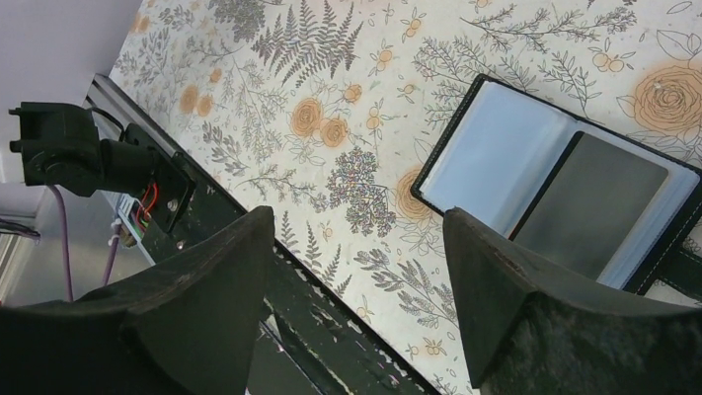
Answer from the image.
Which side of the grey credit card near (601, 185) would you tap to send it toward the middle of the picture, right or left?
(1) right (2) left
1
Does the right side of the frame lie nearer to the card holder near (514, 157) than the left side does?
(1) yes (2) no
1
